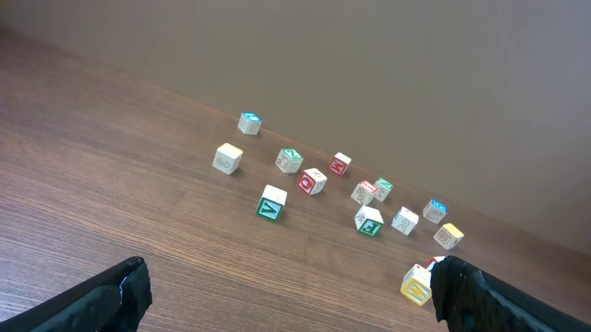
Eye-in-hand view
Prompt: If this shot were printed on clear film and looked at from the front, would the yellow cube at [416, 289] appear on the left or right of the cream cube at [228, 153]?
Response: Right.

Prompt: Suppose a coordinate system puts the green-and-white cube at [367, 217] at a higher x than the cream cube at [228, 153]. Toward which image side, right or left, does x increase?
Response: Right.

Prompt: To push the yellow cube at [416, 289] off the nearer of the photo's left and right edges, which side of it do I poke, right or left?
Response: Left.

